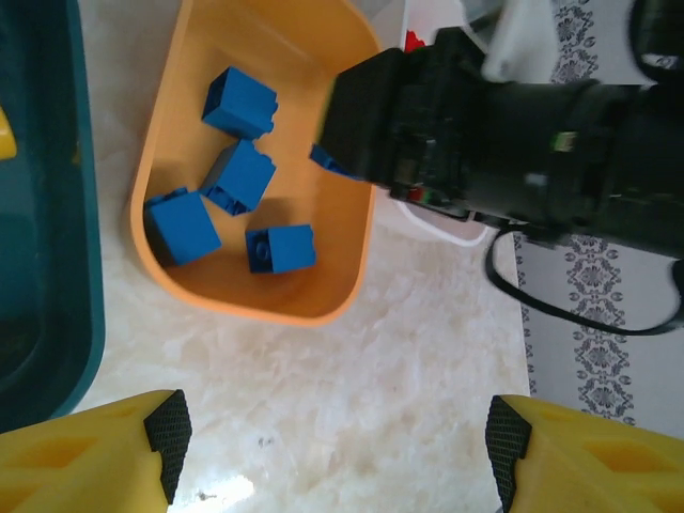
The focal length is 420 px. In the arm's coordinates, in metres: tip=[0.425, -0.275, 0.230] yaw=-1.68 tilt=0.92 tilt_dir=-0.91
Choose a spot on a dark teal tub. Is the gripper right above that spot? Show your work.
Dark teal tub: pixel (50, 266)
Where the gripper would land: (93, 350)
Offset right in the image ~ -0.026 m
Offset up in the image ~ 0.047 m
Image right, in the arm's axes = (cos(yaw), sin(yaw)) = (cos(-1.68), sin(-1.68)) = (-0.109, -0.994)
Image up, in the arm's axes = (-sin(yaw), cos(yaw)) = (0.994, -0.109)
Move = offset right * image right + offset up * image up = -0.026 * (-0.109, -0.994) + 0.047 * (0.994, -0.109) = (0.050, 0.021) m
Goal = tip + move = (0.425, -0.275) + (0.050, 0.021) = (0.475, -0.254) m
Length of the move = sqrt(0.050**2 + 0.021**2) = 0.054 m
Lined up (within 0.02 m)? 0.054 >= 0.02, so no
